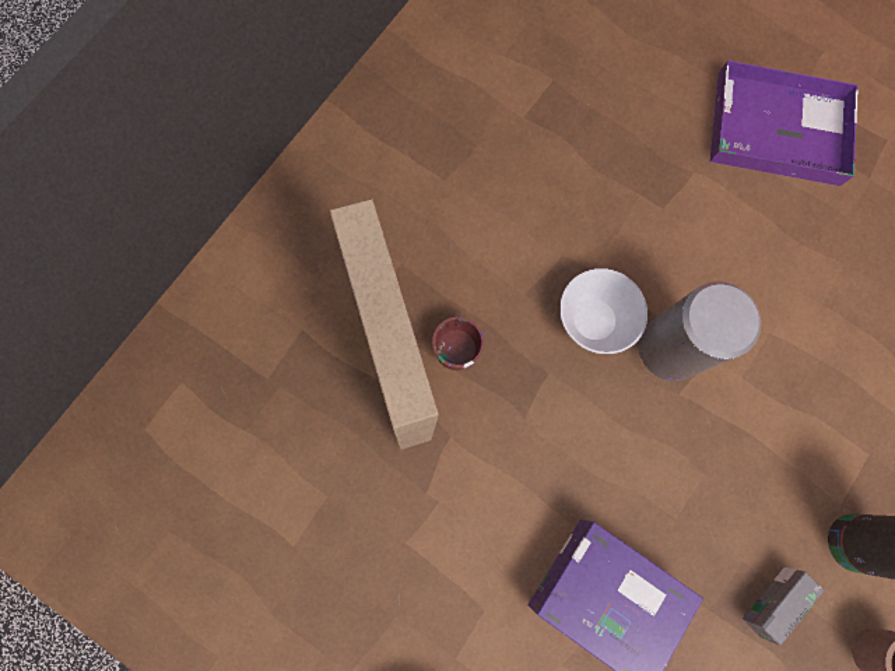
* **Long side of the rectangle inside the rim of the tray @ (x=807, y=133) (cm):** 14
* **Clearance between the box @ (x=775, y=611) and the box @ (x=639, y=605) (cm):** 6
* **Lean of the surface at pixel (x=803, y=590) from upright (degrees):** 89
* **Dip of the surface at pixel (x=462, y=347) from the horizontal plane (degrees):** 0
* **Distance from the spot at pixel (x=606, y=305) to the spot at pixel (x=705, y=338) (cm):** 14
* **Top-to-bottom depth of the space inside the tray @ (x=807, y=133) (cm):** 2
